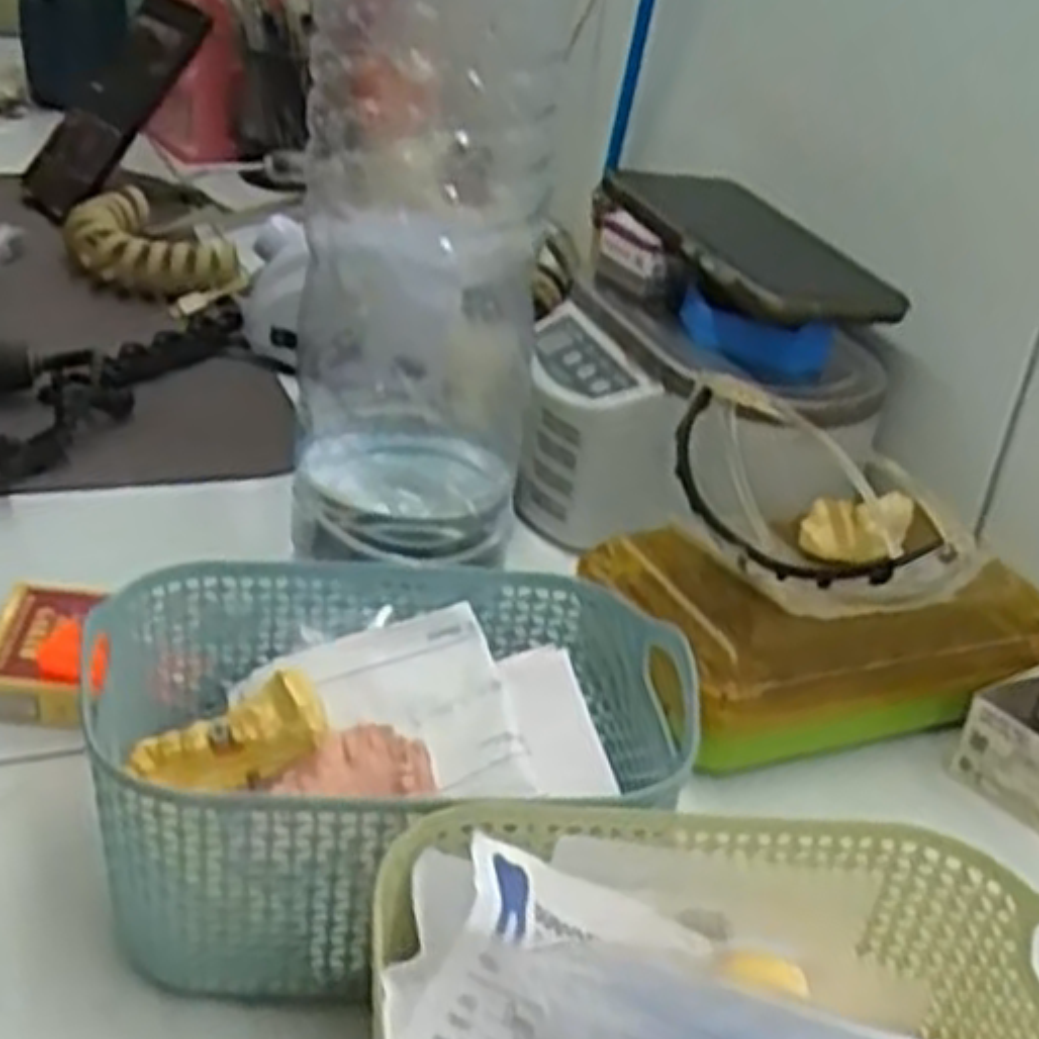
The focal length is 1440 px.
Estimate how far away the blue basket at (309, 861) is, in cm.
44.1
